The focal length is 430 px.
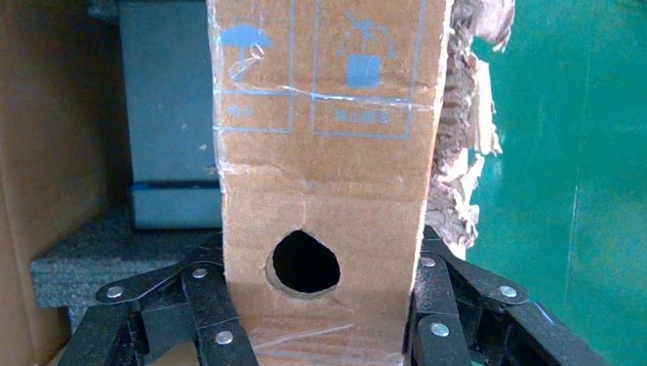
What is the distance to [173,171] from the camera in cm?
37.2

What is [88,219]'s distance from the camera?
0.386m

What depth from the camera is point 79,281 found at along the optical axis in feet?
1.043

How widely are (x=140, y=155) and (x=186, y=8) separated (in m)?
0.129

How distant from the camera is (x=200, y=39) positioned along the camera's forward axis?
13.90 inches

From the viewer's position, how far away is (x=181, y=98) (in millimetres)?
360

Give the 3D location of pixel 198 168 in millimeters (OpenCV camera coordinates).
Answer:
(-111, -13, 374)

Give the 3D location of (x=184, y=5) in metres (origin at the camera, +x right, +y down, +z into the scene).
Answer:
(-0.113, -0.144, 0.347)

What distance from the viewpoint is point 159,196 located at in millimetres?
364

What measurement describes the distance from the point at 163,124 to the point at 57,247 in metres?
0.134

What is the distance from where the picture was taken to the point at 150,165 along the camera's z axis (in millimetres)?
369

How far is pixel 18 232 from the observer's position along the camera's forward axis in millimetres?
300

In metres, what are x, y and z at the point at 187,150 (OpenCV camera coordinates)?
(-0.119, -0.028, 0.370)

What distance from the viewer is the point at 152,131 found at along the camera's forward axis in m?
0.364
